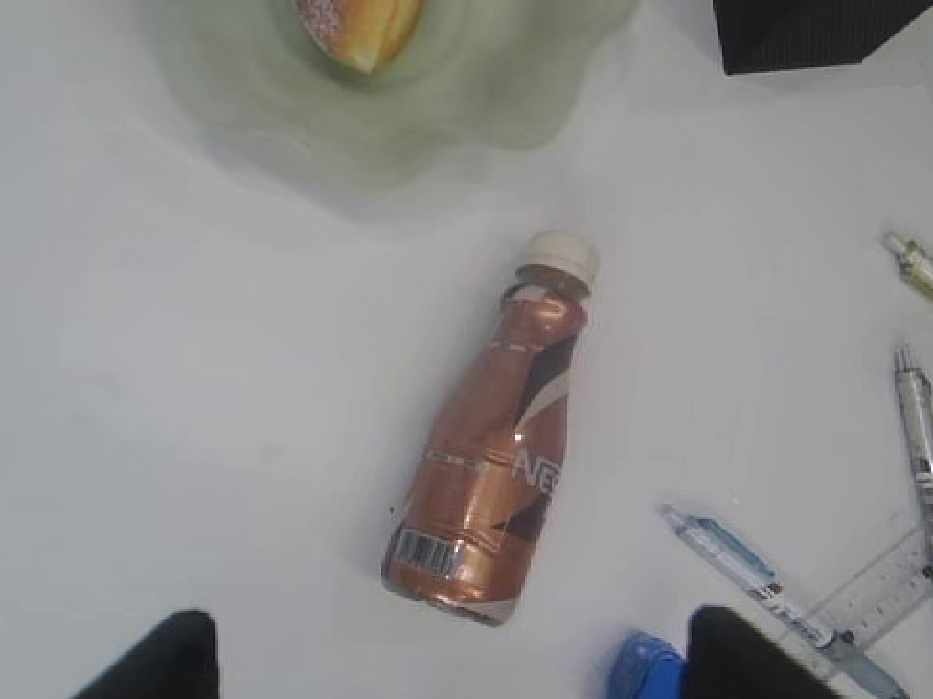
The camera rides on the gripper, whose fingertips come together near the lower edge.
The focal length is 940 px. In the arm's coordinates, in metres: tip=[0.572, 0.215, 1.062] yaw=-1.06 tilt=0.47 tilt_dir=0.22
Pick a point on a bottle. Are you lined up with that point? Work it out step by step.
Bottle: pixel (460, 550)
Spot straight below the gripper: (347, 554)
Gap right in the picture: about 0.041 m
Gap up in the picture: about 0.005 m
Picture right, in the arm's axes = (cos(yaw), sin(yaw)) = (cos(-1.06), sin(-1.06)) = (0.489, -0.872)
Picture up, in the arm's axes = (-sin(yaw), cos(yaw)) = (0.872, 0.489)
Move = gap right * picture right + gap up * picture up = 0.041 * (0.489, -0.872) + 0.005 * (0.872, 0.489) = (0.024, -0.033) m
Target = tip + move = (0.572, 0.215) + (0.024, -0.033) = (0.596, 0.182) m
Distance to move = sqrt(0.024^2 + (-0.033)^2) = 0.041 m
Lined up (within 0.02 m)? 0.041 >= 0.02, so no
